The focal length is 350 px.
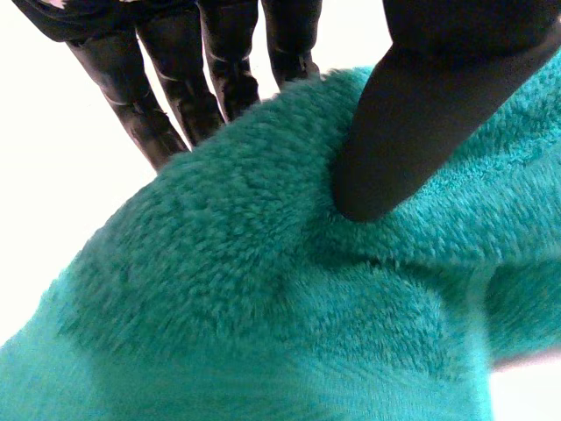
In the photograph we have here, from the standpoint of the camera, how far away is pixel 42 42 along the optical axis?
46.9 centimetres

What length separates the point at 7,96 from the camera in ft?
1.529

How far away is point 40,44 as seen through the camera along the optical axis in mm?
468
